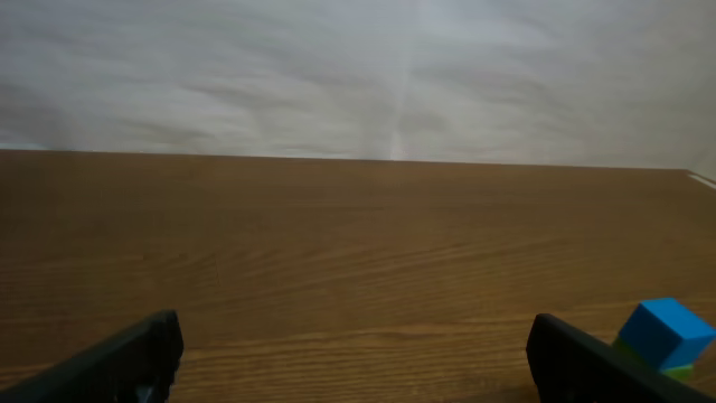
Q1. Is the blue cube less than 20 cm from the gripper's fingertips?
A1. no

